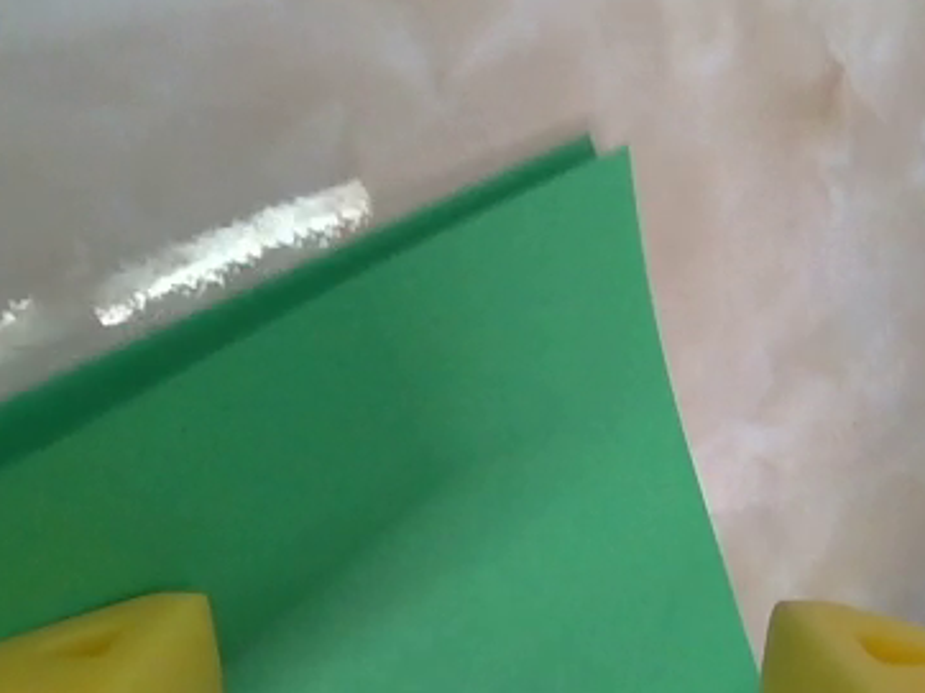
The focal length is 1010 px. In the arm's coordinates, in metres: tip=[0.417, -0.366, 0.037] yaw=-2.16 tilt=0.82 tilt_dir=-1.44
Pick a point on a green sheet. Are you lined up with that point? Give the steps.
Green sheet: at (410, 461)
Where the gripper would land if it went straight down: (386, 602)
Error right in the image ~ 0.002 m
Error up in the image ~ 0.015 m
Image right, in the arm's axes = (cos(yaw), sin(yaw)) = (cos(-2.16), sin(-2.16)) = (-0.556, -0.831)
Image up, in the arm's axes = (-sin(yaw), cos(yaw)) = (0.831, -0.556)
Move = error right * image right + error up * image up = 0.002 * (-0.556, -0.831) + 0.015 * (0.831, -0.556) = (0.011, -0.010) m
Target = tip + move = (0.417, -0.366) + (0.011, -0.010) = (0.428, -0.376) m
Distance to move = sqrt(0.011**2 + (-0.010)**2) = 0.015 m
Lined up (within 0.02 m)? 0.015 < 0.02, so yes
